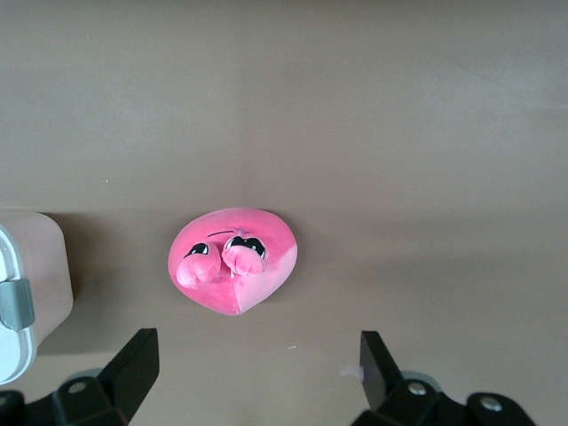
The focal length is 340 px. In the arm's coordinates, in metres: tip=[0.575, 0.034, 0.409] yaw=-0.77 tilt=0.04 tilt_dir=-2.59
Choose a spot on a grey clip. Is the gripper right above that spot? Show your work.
Grey clip: pixel (16, 303)
Spot straight below the gripper: (278, 219)
Offset right in the image ≈ -0.327 m
Offset up in the image ≈ -0.087 m
Image right, in the arm's axes = (cos(yaw), sin(yaw)) = (cos(-0.77), sin(-0.77)) = (0.718, -0.696)
Image up, in the arm's axes = (-sin(yaw), cos(yaw)) = (0.696, 0.718)
Move = offset right × image right + offset up × image up = -0.327 × (0.718, -0.696) + (-0.087) × (0.696, 0.718) = (-0.295, 0.165) m
Goal = tip + move = (0.575, 0.034) + (-0.295, 0.165) = (0.280, 0.199) m
Distance to move = √((-0.295)² + 0.165²) = 0.338 m
Lined up (within 0.02 m)? 0.338 ≥ 0.02, so no
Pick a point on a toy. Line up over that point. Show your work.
Toy: pixel (233, 255)
Spot straight below the gripper: (278, 219)
Offset right in the image ≈ -0.050 m
Offset up in the image ≈ -0.020 m
Image right, in the arm's axes = (cos(yaw), sin(yaw)) = (cos(-0.77), sin(-0.77)) = (0.718, -0.696)
Image up, in the arm's axes = (-sin(yaw), cos(yaw)) = (0.696, 0.718)
Move = offset right × image right + offset up × image up = -0.050 × (0.718, -0.696) + (-0.020) × (0.696, 0.718) = (-0.050, 0.020) m
Goal = tip + move = (0.575, 0.034) + (-0.050, 0.020) = (0.525, 0.054) m
Distance to move = √((-0.050)² + 0.020²) = 0.054 m
Lined up before moving (within 0.02 m)? 0.054 ≥ 0.02, so no
